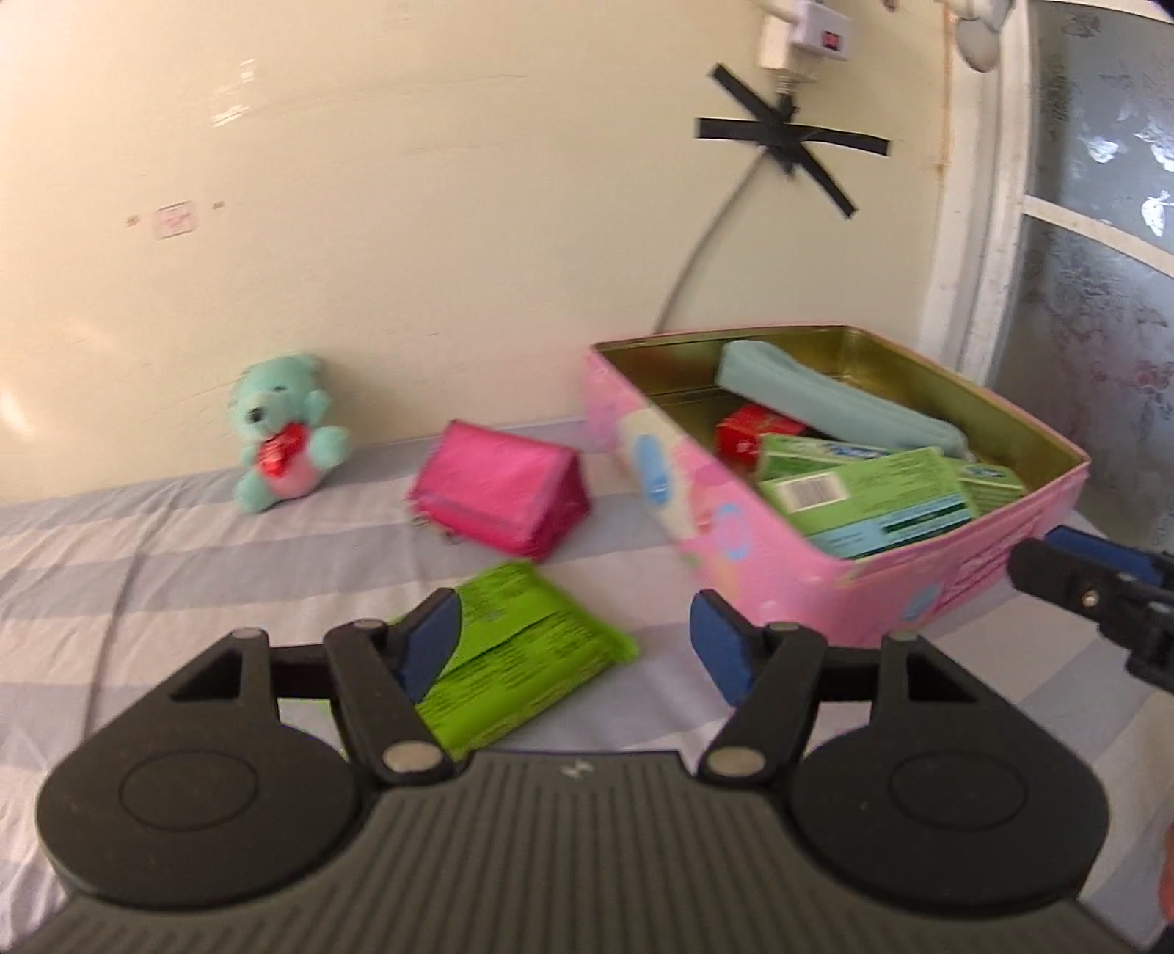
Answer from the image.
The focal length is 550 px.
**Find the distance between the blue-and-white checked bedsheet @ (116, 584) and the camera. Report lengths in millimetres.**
270 millimetres

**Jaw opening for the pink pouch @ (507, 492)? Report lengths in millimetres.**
68 millimetres

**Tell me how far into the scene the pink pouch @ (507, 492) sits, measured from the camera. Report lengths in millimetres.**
315 millimetres

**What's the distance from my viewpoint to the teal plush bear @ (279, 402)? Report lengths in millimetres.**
336 millimetres

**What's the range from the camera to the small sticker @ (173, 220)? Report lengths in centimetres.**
29.4 centimetres

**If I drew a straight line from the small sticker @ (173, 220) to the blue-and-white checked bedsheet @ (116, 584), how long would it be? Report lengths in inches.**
10.4 inches

